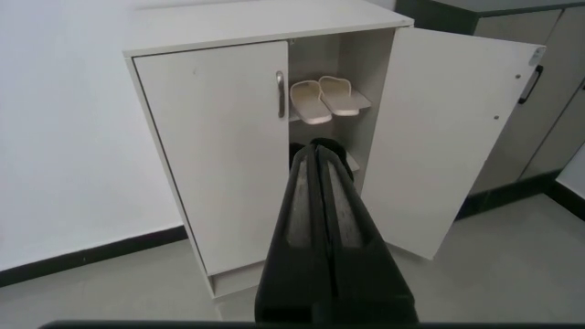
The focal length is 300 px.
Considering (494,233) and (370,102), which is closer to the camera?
(370,102)

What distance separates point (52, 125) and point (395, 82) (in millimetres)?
775

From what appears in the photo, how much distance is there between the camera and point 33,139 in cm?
70.3

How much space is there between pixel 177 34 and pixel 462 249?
3.554 ft

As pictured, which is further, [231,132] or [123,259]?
[123,259]

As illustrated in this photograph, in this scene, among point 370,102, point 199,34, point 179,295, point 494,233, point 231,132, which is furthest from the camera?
point 494,233

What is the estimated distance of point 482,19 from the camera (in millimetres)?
587

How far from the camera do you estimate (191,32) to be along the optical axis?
1.514ft

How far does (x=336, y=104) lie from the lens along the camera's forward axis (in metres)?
0.67

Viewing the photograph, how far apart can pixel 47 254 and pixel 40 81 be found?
0.56m

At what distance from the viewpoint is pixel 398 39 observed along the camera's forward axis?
553mm

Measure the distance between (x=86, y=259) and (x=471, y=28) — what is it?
1225 millimetres

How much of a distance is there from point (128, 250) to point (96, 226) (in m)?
0.14

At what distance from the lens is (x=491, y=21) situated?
597 millimetres

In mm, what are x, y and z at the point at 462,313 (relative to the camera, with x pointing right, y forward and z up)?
(500, 876, -430)

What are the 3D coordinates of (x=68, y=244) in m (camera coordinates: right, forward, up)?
(-0.684, 0.913, -0.235)

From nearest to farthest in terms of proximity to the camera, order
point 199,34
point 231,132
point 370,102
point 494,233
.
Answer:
point 199,34 → point 231,132 → point 370,102 → point 494,233

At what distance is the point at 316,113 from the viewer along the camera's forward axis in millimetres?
644

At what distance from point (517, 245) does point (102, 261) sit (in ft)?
4.68

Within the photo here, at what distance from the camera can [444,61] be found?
1.760 feet

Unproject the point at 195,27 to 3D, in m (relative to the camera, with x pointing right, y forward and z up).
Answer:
(-0.154, 0.479, 0.224)

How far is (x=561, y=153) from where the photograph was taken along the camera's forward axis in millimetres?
1097

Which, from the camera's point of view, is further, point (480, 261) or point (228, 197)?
point (480, 261)
